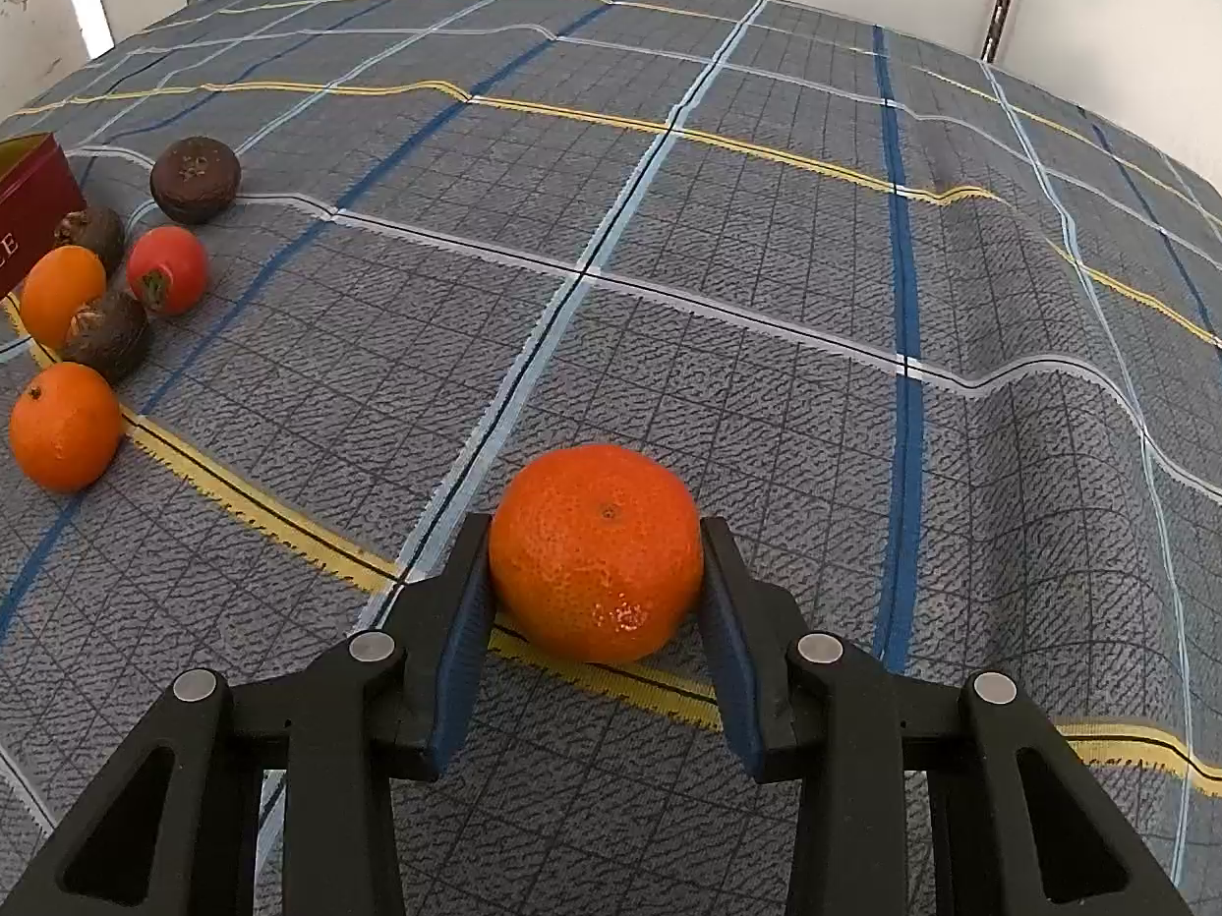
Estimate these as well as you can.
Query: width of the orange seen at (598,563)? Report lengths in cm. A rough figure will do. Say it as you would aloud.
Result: four centimetres
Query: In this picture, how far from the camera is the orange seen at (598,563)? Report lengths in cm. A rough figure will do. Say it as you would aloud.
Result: ten centimetres
